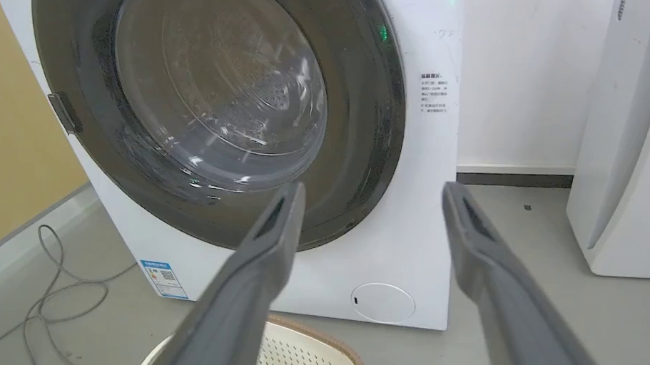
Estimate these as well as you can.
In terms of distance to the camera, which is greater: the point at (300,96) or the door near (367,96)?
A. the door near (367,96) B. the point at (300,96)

B. the point at (300,96)

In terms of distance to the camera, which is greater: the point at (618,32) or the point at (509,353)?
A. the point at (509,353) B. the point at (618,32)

B. the point at (618,32)

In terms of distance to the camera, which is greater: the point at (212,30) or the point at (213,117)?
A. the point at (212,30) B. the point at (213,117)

B. the point at (213,117)

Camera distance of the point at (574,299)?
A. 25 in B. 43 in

A. 25 in

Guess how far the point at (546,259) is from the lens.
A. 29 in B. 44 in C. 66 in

A. 29 in

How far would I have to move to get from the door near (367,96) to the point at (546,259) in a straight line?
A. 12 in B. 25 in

B. 25 in

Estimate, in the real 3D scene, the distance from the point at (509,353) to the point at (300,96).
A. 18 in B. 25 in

A. 18 in

